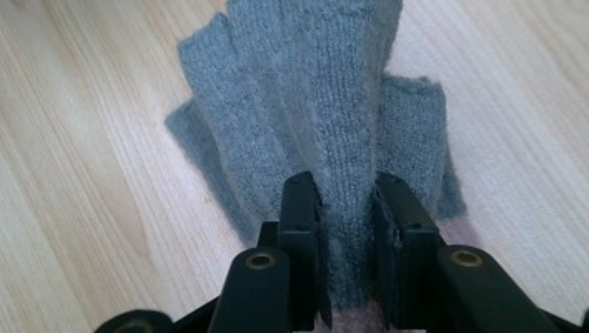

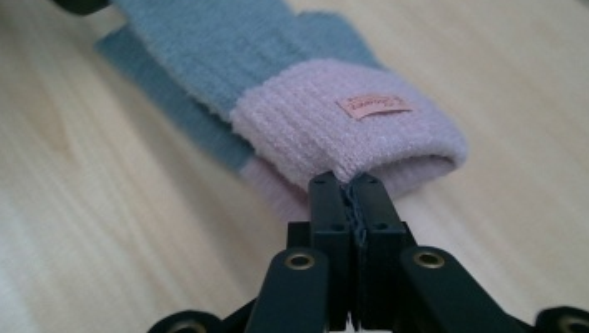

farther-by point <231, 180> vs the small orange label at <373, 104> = 34 mm
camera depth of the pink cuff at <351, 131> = 117 mm
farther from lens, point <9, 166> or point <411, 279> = point <9, 166>
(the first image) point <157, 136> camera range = 177 mm
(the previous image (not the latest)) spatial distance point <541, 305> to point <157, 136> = 191 mm
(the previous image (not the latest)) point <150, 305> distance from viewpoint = 168 mm
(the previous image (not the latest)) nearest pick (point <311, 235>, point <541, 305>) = point <311, 235>
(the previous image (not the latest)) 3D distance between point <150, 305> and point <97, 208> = 52 mm
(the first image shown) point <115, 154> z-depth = 178 mm
